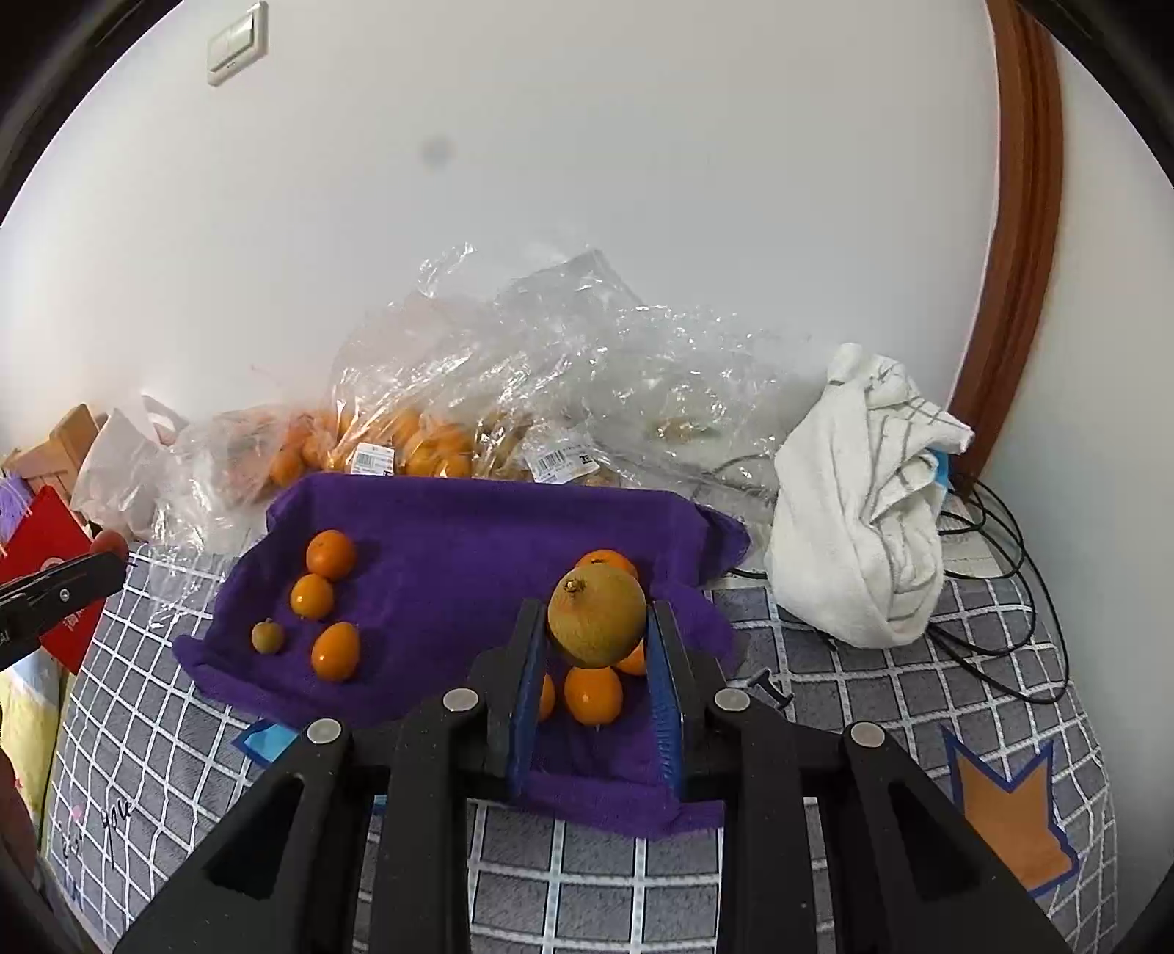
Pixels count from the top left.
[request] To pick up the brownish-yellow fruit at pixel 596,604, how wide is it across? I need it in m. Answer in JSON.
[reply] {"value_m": 0.025}
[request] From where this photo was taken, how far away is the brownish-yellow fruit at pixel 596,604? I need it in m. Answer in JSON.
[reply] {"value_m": 0.107}
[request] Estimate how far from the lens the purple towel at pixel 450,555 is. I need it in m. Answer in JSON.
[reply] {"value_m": 0.328}
